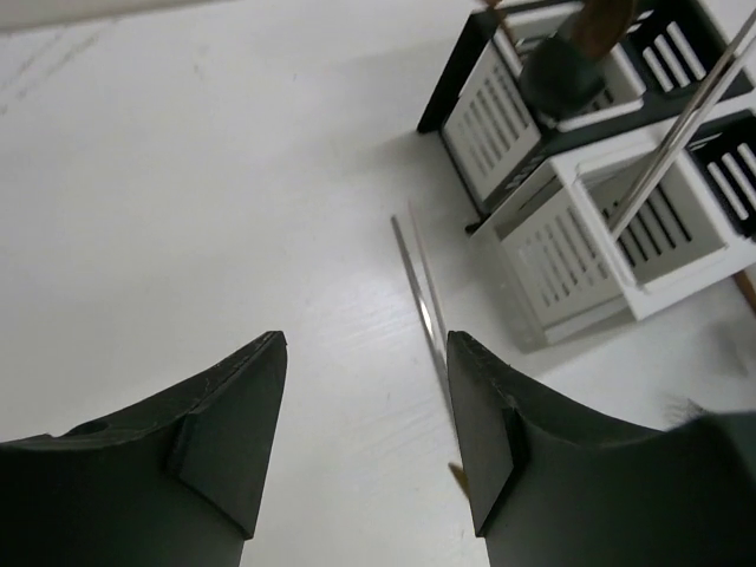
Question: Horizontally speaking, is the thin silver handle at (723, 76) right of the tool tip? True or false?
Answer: True

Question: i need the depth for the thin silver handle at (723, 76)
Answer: 10.4 inches from the camera.

